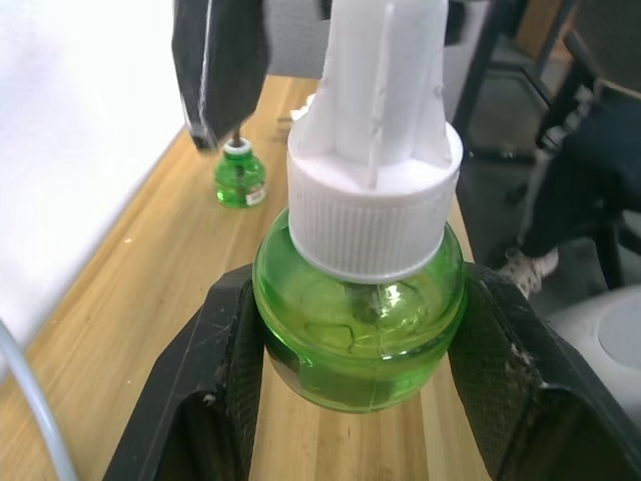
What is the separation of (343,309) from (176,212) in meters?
0.28

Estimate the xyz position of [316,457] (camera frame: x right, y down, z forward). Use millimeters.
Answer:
(0, 105, 188)

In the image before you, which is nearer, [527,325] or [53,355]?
[527,325]

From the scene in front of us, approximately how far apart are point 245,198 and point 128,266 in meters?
0.10

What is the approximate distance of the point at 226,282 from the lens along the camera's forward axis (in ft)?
0.26

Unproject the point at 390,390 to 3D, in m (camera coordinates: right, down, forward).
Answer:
(0.014, 0.028, 0.073)

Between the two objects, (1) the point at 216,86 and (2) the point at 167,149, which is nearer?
(1) the point at 216,86

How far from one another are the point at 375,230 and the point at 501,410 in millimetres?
38

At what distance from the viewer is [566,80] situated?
944mm

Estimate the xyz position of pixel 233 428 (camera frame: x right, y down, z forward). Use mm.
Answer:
(-13, 30, 61)

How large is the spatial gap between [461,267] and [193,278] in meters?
0.22

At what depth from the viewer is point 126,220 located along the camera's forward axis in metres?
0.32

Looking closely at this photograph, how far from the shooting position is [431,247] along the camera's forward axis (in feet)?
0.21

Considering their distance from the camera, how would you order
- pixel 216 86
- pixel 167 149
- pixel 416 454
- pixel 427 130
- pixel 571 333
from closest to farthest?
pixel 427 130
pixel 216 86
pixel 416 454
pixel 571 333
pixel 167 149

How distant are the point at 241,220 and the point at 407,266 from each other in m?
0.26

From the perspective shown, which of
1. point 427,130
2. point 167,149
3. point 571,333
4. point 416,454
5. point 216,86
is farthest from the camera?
point 167,149

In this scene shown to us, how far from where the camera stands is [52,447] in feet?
0.59

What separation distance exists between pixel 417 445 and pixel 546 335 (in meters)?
0.16

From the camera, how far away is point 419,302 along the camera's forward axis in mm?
68

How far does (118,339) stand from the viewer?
233 mm

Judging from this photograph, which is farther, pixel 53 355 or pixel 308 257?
pixel 53 355

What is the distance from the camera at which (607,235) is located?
928mm

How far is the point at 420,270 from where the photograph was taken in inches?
2.56
